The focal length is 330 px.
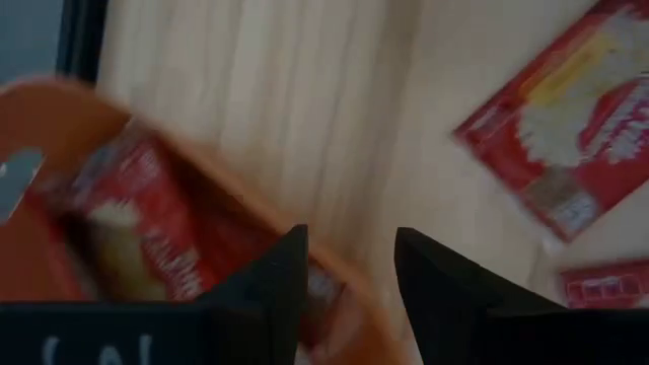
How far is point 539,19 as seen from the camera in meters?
0.228

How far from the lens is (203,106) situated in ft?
0.889

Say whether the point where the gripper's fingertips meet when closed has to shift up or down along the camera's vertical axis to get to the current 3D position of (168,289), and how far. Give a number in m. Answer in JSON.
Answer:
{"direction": "down", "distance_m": 0.040}

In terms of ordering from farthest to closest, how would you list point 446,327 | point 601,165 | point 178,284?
point 601,165 > point 178,284 > point 446,327

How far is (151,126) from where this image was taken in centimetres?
19.3

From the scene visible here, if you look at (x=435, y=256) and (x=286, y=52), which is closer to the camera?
(x=435, y=256)

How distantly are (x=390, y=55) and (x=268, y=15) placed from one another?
104 mm

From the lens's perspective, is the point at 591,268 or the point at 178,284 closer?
the point at 178,284

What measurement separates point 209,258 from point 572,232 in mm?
243

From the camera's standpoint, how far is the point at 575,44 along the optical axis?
22.4 centimetres

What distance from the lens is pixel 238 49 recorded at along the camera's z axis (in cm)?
26.6

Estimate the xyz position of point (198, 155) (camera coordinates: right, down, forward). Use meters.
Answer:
(-0.075, -0.018, 0.193)

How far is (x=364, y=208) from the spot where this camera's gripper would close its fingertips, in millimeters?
142

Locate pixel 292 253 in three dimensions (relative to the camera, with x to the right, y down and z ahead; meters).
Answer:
(-0.008, 0.017, 0.082)

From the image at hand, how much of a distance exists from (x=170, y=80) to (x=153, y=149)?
114 millimetres

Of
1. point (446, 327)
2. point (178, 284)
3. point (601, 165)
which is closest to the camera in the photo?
point (446, 327)

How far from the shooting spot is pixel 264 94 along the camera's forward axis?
263 millimetres

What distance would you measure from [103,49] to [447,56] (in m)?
0.290

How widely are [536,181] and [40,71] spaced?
0.416 meters

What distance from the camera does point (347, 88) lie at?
0.252m

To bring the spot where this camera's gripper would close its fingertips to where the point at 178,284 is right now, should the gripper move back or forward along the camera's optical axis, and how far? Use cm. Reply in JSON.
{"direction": "forward", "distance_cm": 7.5}

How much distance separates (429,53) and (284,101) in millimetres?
115

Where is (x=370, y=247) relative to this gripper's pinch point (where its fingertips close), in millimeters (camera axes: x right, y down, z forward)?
(23, 28, 141)

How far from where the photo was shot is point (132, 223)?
0.612 ft

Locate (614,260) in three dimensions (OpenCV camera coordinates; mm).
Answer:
(197, 51, 222)

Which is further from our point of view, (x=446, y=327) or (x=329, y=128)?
(x=329, y=128)

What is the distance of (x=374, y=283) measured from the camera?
25.0 cm
